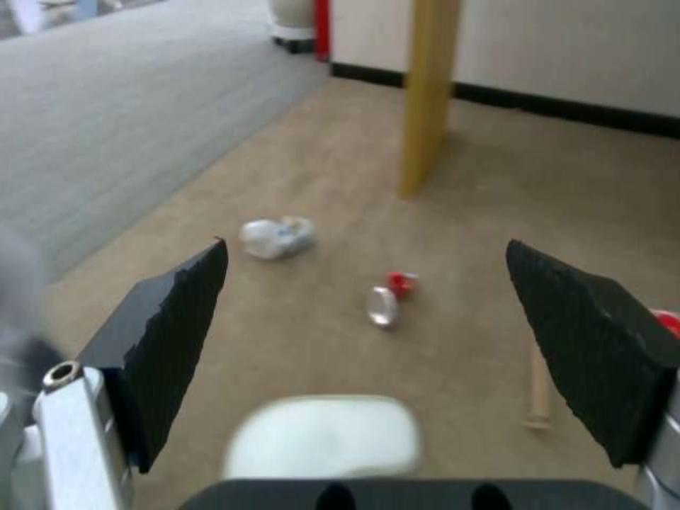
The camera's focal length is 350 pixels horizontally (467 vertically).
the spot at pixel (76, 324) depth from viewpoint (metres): 0.63
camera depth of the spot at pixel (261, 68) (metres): 1.63
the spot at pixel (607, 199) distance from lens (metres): 0.84
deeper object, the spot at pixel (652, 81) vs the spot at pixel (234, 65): spot at pixel (234, 65)
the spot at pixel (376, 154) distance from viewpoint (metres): 1.03
